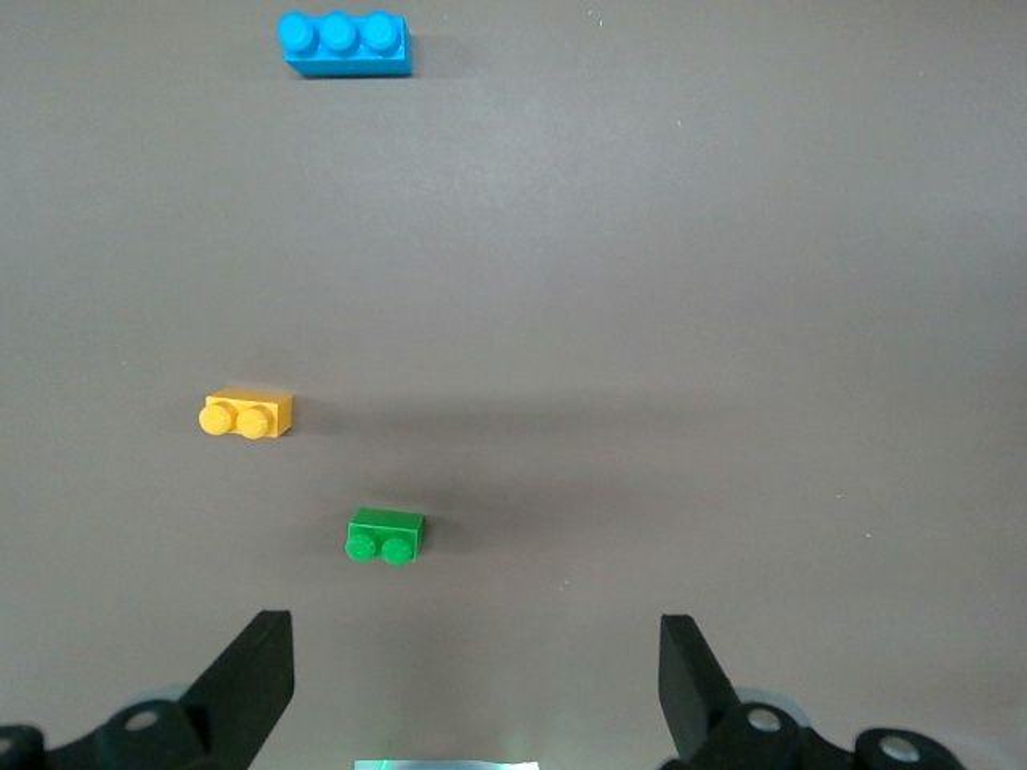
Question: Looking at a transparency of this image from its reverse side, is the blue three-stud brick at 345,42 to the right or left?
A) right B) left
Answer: A

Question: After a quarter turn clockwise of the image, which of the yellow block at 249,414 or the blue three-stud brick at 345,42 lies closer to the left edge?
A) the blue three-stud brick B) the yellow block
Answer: B

